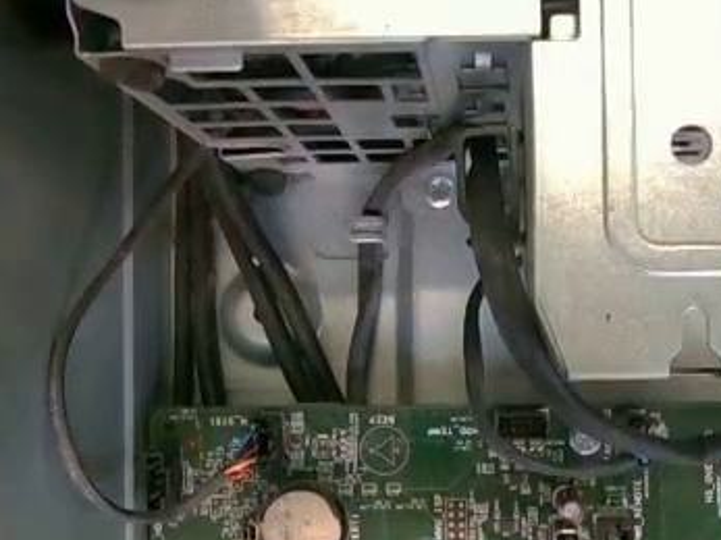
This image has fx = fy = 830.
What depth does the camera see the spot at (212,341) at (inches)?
9.1 in
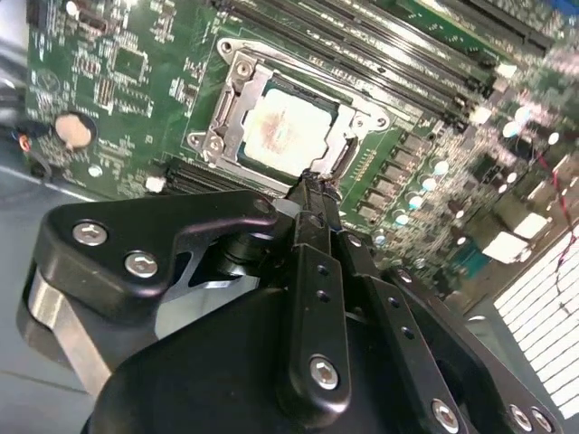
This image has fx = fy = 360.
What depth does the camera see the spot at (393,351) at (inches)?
3.0 in
